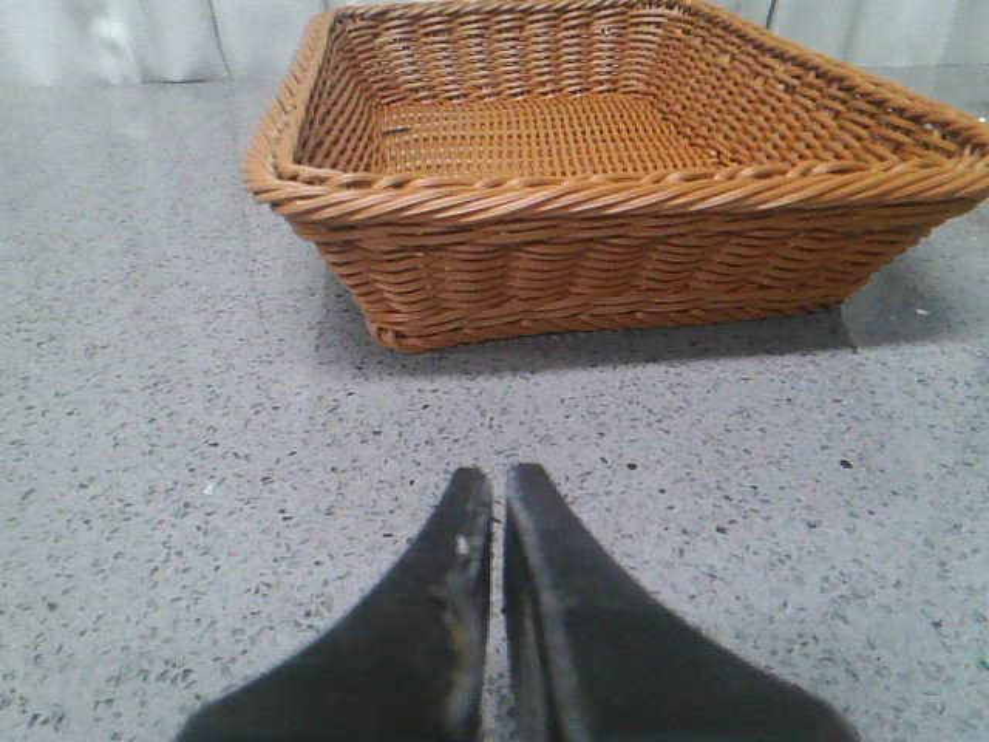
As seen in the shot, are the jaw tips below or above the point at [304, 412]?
below
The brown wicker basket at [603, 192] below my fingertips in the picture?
no
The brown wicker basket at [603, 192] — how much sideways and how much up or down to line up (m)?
0.031 to the right, then 0.037 up
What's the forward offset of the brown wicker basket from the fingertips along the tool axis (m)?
0.111
